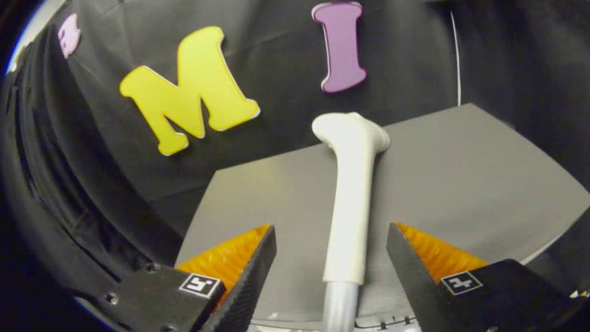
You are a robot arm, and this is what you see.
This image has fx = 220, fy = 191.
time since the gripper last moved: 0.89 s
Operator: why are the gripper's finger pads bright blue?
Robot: they're orange, not blue
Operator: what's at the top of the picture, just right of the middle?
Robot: it's a purple letter i.
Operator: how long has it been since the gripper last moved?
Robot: it's been 0.89 s since the gripper last moved.
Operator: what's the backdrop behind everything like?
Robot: it's a dark, black fabric-like backdrop.
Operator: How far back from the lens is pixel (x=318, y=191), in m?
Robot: 0.298 metres
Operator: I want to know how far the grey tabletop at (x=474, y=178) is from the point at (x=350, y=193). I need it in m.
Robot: 0.158 metres
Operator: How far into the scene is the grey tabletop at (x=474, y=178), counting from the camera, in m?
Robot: 0.205 metres
